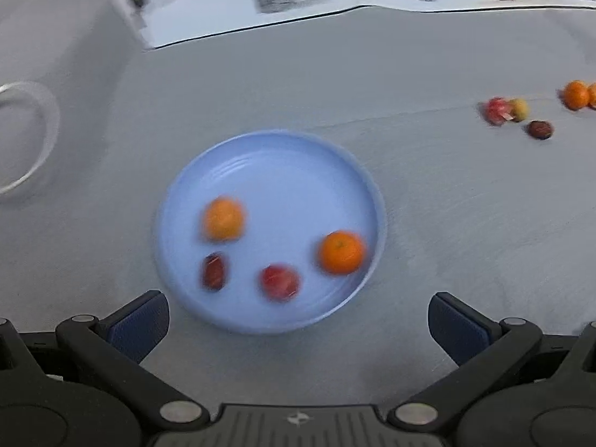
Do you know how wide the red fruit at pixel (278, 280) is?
3.3 cm
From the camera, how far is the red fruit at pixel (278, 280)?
31.9 cm
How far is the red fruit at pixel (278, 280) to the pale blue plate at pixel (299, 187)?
10.4 cm
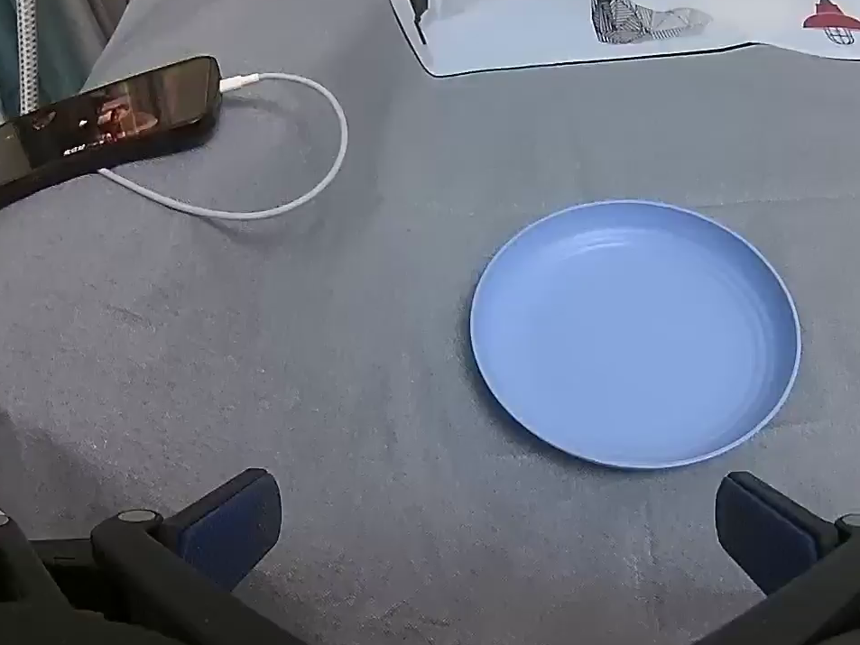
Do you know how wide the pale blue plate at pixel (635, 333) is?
20.1 cm
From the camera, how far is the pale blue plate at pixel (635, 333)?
41.0 cm
